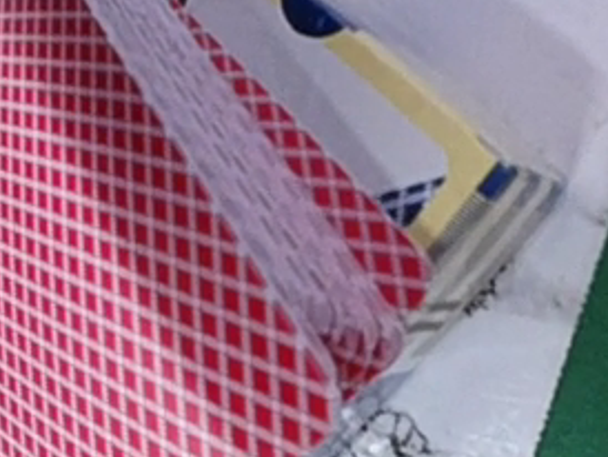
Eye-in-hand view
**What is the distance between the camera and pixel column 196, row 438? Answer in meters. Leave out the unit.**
0.073

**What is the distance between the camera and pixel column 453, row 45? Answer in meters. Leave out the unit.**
0.100

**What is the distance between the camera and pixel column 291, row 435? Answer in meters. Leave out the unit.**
0.068

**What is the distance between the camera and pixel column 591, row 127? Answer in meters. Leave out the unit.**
0.088

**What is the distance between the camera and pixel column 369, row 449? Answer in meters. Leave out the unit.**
0.104

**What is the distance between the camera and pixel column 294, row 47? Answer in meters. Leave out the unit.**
0.090

